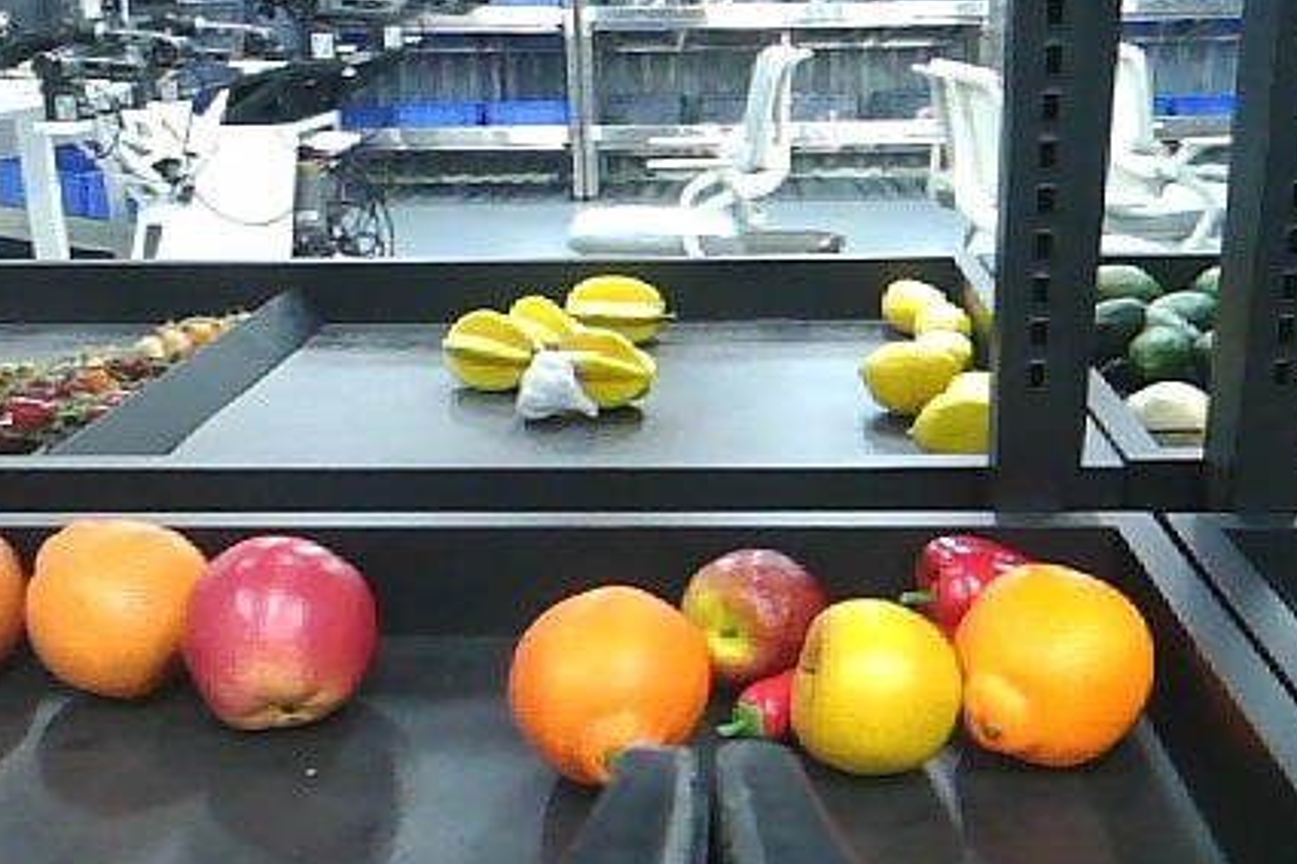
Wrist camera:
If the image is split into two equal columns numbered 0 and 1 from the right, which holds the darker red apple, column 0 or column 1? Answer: column 1
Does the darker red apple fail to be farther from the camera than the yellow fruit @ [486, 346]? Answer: yes
